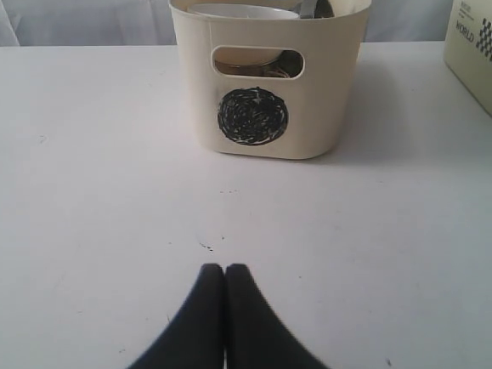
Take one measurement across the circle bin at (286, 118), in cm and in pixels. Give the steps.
Real size ≈ 15.1 cm
Edges: (184, 78), (352, 78)
Size in pixels = 352 - 184 = 168 px
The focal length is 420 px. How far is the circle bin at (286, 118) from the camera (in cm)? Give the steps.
Distance from the camera = focal length · real size / size in pixels = 420 · 15.1 / 168 = 37.8 cm
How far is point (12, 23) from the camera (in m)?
0.756
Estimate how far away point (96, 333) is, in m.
0.279
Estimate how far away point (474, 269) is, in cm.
30.7
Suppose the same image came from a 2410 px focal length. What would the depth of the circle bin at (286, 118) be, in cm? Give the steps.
Distance from the camera = focal length · real size / size in pixels = 2410 · 15.1 / 168 = 216.6 cm
